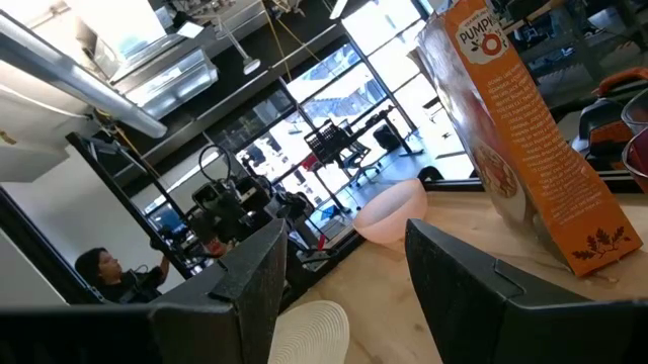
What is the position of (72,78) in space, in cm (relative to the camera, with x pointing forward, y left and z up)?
(248.3, 184.6, 78.9)

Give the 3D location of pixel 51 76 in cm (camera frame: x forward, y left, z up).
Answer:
(233.0, 188.3, 75.5)

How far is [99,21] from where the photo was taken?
7.769ft

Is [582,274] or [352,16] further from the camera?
[352,16]

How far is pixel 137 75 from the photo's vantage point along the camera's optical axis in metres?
3.27

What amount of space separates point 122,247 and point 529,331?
13.642 feet

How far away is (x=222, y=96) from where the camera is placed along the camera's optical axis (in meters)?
4.26

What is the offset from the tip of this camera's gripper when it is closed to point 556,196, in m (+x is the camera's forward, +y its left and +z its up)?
(0.188, -0.204, 0.006)

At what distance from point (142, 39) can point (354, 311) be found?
9.997 feet

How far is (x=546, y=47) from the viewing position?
2687 millimetres

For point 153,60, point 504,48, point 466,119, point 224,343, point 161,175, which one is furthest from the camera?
point 161,175

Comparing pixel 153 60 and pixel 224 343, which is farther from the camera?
pixel 153 60

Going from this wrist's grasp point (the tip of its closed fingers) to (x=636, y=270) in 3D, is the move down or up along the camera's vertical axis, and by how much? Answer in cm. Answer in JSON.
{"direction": "down", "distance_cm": 6.0}

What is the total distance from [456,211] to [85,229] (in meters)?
3.97

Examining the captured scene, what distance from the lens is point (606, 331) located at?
0.139 feet

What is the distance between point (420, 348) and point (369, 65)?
14.207 ft

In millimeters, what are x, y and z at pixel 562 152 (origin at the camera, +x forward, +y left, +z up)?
(290, -215, 27)

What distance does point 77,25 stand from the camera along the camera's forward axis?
2681 mm

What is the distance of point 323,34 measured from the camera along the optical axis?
167.29 inches

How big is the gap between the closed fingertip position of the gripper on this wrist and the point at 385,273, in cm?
50.6

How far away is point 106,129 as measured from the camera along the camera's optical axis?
374.1cm

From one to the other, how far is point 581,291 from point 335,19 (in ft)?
14.73

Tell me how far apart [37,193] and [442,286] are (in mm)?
4442

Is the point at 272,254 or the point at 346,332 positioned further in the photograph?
the point at 346,332

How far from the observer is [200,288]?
6.4 centimetres

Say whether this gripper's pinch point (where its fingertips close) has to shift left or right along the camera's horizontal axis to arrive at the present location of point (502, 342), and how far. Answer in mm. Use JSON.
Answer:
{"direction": "right", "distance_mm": 24}

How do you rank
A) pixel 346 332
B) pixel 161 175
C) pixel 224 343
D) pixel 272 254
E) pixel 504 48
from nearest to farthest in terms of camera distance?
pixel 224 343 → pixel 272 254 → pixel 504 48 → pixel 346 332 → pixel 161 175
